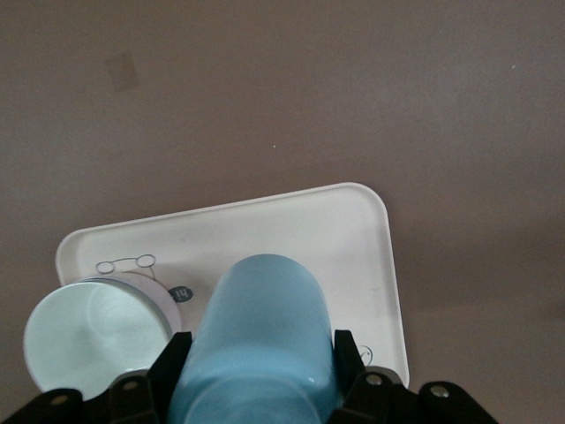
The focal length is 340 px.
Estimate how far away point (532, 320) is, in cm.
31.1
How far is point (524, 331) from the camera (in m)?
0.31
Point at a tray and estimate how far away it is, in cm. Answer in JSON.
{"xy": [330, 227], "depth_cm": 30.4}
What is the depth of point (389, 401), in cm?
10.2
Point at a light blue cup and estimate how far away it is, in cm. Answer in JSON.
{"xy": [259, 364], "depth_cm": 11.3}
